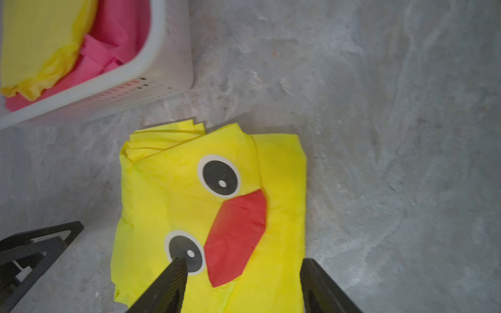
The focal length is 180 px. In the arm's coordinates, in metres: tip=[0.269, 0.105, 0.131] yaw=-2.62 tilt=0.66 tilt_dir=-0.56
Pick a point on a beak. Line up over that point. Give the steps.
Beak: pixel (239, 225)
Where the gripper would land: (279, 220)
Gap right in the picture ≈ -0.048 m
Gap up in the picture ≈ -0.007 m
Picture right, in the arm's axes = (cos(yaw), sin(yaw)) = (cos(-2.62), sin(-2.62)) = (-0.867, -0.498)
Picture up, in the arm's axes = (-sin(yaw), cos(yaw)) = (0.498, -0.867)
Move = gap right * picture right + gap up * picture up = -0.048 * (-0.867, -0.498) + (-0.007) * (0.498, -0.867) = (0.038, 0.030) m
Goal = tip + move = (0.269, 0.105) + (0.038, 0.030) = (0.307, 0.135) m
Length of the move = sqrt(0.038^2 + 0.030^2) = 0.048 m
Lined up to begin with (within 0.02 m)? 0.048 >= 0.02, so no
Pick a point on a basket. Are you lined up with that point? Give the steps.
Basket: pixel (157, 74)
Where the gripper would land: (279, 220)
Gap right in the picture ≈ -0.103 m
Gap up in the picture ≈ 0.138 m
Picture right, in the arm's axes = (cos(yaw), sin(yaw)) = (cos(-2.62), sin(-2.62)) = (-0.867, -0.498)
Picture up, in the arm's axes = (-sin(yaw), cos(yaw)) = (0.498, -0.867)
Move = gap right * picture right + gap up * picture up = -0.103 * (-0.867, -0.498) + 0.138 * (0.498, -0.867) = (0.158, -0.068) m
Goal = tip + move = (0.269, 0.105) + (0.158, -0.068) = (0.427, 0.037) m
Length of the move = sqrt(0.158^2 + (-0.068)^2) = 0.172 m
Lined up (within 0.02 m)? 0.172 >= 0.02, so no
